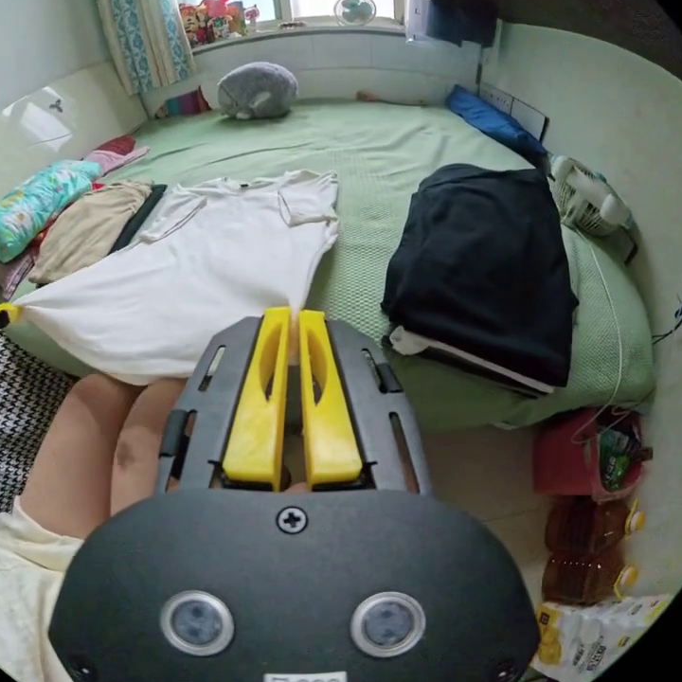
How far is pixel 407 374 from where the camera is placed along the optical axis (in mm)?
351

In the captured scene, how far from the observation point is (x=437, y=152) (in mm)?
667

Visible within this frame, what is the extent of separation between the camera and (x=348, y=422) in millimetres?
75

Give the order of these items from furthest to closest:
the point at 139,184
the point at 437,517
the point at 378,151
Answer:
the point at 378,151 → the point at 139,184 → the point at 437,517

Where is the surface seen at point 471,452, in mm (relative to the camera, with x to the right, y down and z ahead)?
(400, 336, 724)

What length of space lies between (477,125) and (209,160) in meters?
1.129

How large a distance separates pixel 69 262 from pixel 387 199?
2.402 ft

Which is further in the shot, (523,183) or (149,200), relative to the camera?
(149,200)

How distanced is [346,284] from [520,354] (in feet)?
0.851

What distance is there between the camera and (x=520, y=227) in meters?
0.338

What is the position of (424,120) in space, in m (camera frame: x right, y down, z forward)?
(0.399, -0.925, 0.873)

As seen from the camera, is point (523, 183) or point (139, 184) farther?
point (139, 184)

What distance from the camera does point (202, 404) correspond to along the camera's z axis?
7.0 centimetres

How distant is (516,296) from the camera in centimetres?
31.3

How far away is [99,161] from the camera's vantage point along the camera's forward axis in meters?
0.687

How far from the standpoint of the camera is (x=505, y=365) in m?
0.303

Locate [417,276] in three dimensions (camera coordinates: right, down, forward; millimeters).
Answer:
(94, -77, 309)

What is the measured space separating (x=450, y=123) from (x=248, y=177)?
953mm

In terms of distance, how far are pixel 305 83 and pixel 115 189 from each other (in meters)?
1.274

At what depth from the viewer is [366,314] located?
370mm

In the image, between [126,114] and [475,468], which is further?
[126,114]

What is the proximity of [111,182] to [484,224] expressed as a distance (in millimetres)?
1258

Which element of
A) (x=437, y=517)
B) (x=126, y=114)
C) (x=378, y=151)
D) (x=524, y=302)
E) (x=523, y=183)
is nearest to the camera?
(x=437, y=517)
